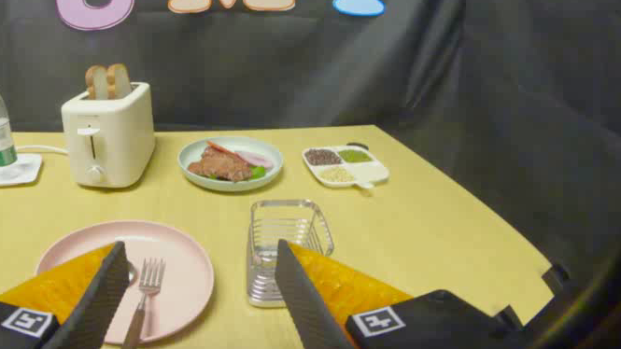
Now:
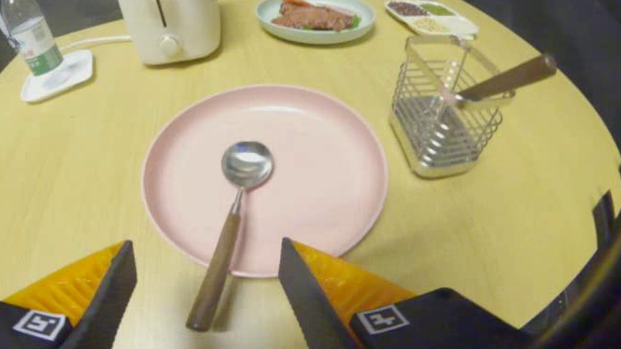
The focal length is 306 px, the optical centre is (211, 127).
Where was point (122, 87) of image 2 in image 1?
[55, 196]
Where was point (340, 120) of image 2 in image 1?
[196, 260]
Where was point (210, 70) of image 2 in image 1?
[124, 199]
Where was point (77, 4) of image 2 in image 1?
[46, 105]
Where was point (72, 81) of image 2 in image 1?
[19, 179]
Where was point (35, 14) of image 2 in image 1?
[1, 115]
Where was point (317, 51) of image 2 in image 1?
[215, 196]
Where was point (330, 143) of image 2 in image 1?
[183, 276]
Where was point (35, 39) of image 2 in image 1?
out of view
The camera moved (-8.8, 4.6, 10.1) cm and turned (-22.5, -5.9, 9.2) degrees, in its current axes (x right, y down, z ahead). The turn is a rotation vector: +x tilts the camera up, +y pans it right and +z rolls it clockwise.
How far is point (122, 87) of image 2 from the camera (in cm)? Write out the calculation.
In image 1: (55, 196)
Lens distortion: too large to triangulate
Depth ≈ 43.4 cm
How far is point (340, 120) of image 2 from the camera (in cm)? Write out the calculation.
In image 1: (196, 260)
Lens distortion: too large to triangulate
Depth ≈ 28.0 cm
